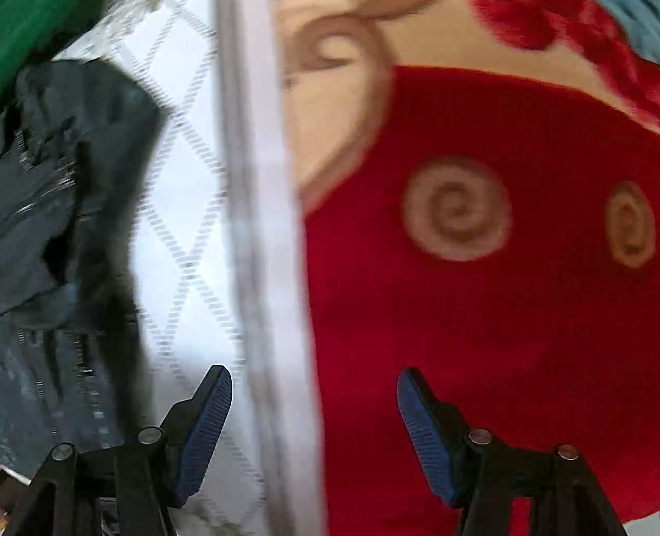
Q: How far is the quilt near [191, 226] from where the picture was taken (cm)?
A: roughly 20.0 cm
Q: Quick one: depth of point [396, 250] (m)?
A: roughly 0.188 m
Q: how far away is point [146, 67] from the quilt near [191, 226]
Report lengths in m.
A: roughly 0.154 m
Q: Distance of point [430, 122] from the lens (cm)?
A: roughly 18.0 cm
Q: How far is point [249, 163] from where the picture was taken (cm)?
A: roughly 19.3 cm
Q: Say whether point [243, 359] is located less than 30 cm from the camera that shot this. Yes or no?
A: yes
